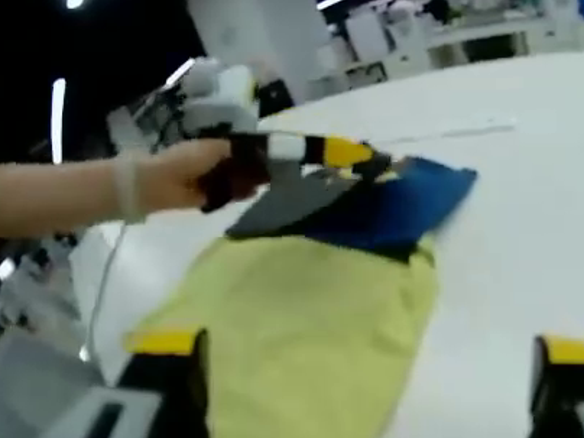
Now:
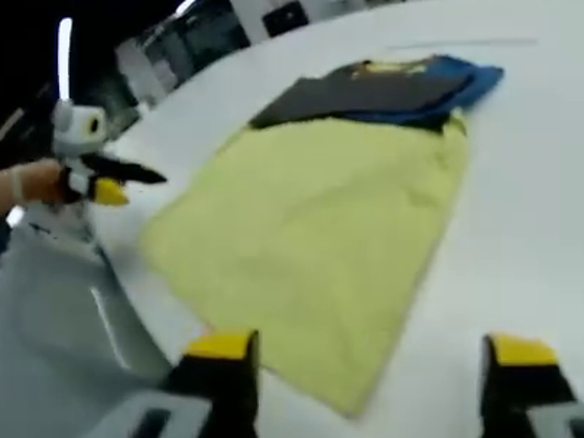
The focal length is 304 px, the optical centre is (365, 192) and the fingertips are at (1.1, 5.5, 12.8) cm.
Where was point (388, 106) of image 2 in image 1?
[357, 228]
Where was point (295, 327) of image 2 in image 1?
out of view
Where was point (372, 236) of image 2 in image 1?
[338, 383]
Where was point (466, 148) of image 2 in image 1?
[433, 280]
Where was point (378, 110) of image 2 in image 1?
[347, 233]
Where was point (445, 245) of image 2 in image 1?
[408, 395]
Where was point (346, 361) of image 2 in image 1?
out of view
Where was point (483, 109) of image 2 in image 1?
[454, 225]
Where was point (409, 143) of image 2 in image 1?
[376, 275]
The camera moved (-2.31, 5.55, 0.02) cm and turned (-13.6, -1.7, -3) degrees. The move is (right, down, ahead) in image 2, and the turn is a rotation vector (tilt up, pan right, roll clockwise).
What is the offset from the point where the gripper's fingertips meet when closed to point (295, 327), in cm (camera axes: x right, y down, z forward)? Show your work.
Same point in image 1: out of view, so can't triangulate
Depth by eye ≈ 17.0 cm
Right of the camera ≈ -4.3 cm
Down from the camera ≈ 8.3 cm
Offset = (right, down, depth) − fingertips = (-4.3, 8.3, 17.0) − (1.1, 5.5, 12.8) = (-5.4, 2.8, 4.2) cm
Between the fingers? no
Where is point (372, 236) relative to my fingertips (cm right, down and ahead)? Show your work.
Same point in image 1: (338, 383)
Lens distortion: too large to triangulate
Depth by eye ≈ 20.6 cm
Right of the camera = (x − centre x) × depth ÷ focal length = (372 − 365) × 20.6 ÷ 304 = 0.5 cm
Down from the camera = (y − centre y) × depth ÷ focal length = (236 − 192) × 20.6 ÷ 304 = 3.0 cm
Offset = (right, down, depth) − fingertips = (0.5, 3.0, 20.6) − (1.1, 5.5, 12.8) = (-0.6, -2.5, 7.8) cm
Between the fingers? no
